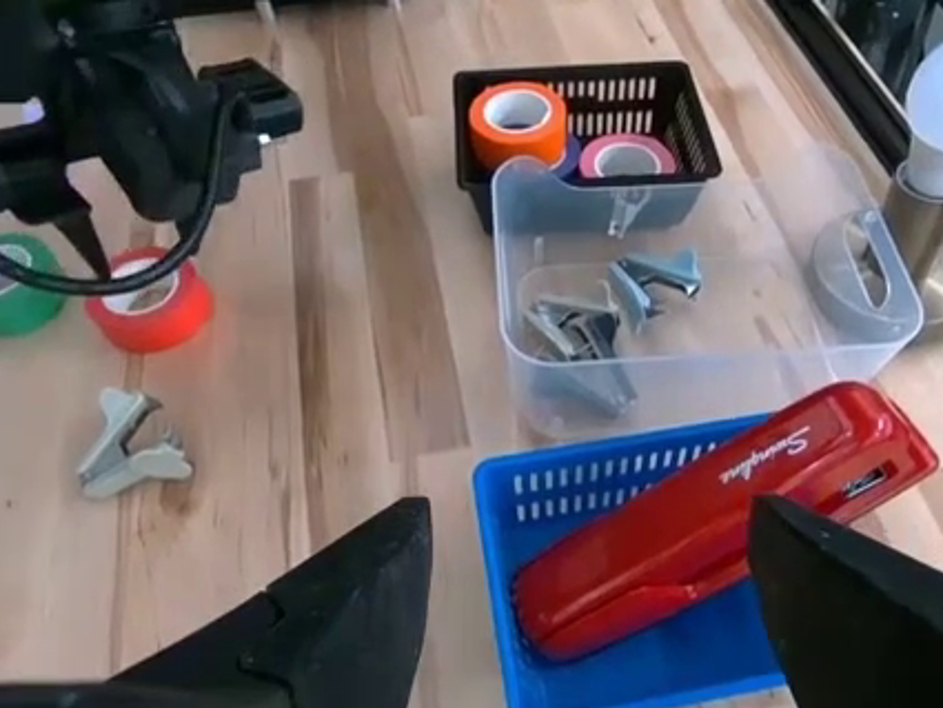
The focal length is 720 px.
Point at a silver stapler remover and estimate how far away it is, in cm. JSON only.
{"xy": [116, 467], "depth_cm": 36.1}
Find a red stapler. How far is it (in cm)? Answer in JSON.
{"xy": [837, 453], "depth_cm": 24.0}
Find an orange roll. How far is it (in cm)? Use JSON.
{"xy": [515, 109], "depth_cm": 47.0}
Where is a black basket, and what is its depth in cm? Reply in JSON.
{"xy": [624, 98], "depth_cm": 49.0}
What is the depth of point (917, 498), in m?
0.37
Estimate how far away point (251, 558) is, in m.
0.35
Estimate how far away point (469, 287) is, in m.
0.45
